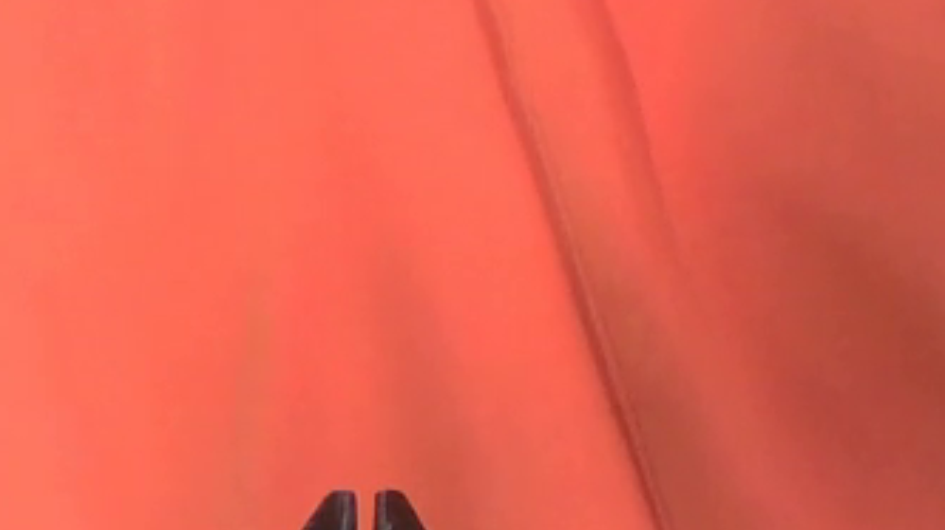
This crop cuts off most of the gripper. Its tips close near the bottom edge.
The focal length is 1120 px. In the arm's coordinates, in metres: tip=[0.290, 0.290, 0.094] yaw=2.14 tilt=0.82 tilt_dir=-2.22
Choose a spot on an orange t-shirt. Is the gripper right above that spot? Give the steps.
Orange t-shirt: pixel (634, 120)
Where the gripper would land: (506, 427)
Error right in the picture ≈ 0.025 m
Error up in the picture ≈ 0.059 m
Picture right, in the arm's axes = (cos(yaw), sin(yaw)) = (cos(2.14), sin(2.14)) = (-0.539, 0.842)
Picture up, in the arm's axes = (-sin(yaw), cos(yaw)) = (-0.842, -0.539)
Move = error right * picture right + error up * picture up = 0.025 * (-0.539, 0.842) + 0.059 * (-0.842, -0.539) = (-0.063, -0.011) m
Goal = tip + move = (0.290, 0.290) + (-0.063, -0.011) = (0.227, 0.279) m
Distance to move = sqrt((-0.063)^2 + (-0.011)^2) = 0.064 m
Lined up (within 0.02 m)? 0.064 >= 0.02, so no
